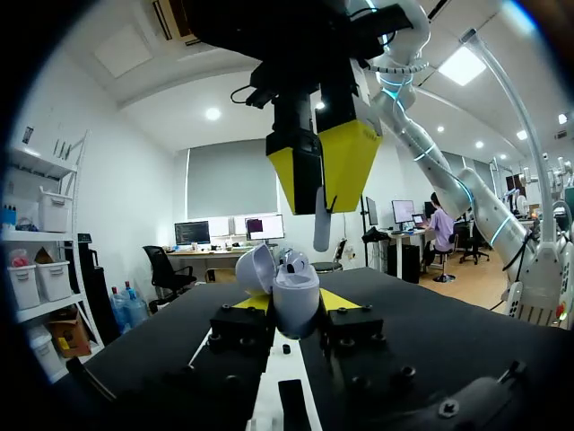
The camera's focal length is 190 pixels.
farthest of the spot at pixel (x=453, y=257) and the pale earbud at (x=322, y=225): the spot at pixel (x=453, y=257)
the case at (x=295, y=291) depth value: 0.3 ft
the spot at pixel (x=283, y=108) depth estimate: 0.3 ft
true distance the case at (x=295, y=291) to the pale earbud at (x=322, y=225): 0.1 ft
the spot at pixel (x=310, y=244)/the spot at pixel (x=187, y=122) farther from lens: the spot at pixel (x=310, y=244)
viewer distance to the spot at pixel (x=242, y=252): 7.1 ft
the spot at pixel (x=151, y=153) camera depth: 6.7 ft
the spot at pixel (x=236, y=62) distance from viewpoint: 4.2 ft
